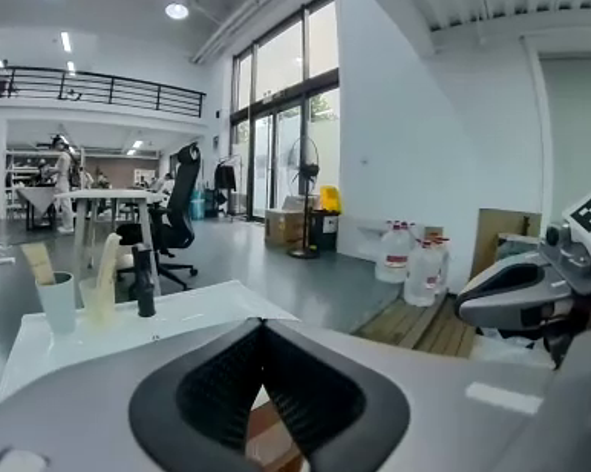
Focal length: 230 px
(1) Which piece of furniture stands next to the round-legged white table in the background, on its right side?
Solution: A black office chair.
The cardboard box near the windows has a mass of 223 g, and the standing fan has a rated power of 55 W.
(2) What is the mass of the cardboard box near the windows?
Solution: The mass of the cardboard box is 223 g.
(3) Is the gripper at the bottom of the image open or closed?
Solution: The gripper's fingers appear to meet at their tips, so it is closed.
(4) Report the depth value at the surface at (x=383, y=317). Reply in plain English.
Solution: Maybe 1.63 metres.
(5) i need the depth for the surface at (x=270, y=177)
Reply in plain English.
Solution: It's about 4.37 metres away.
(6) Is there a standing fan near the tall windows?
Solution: Yes, there is.
(7) Which is closer: the dark bottle located at (x=144, y=281), the surface at (x=218, y=259)? Reply in plain English.
Solution: That would be the dark bottle located at (x=144, y=281).
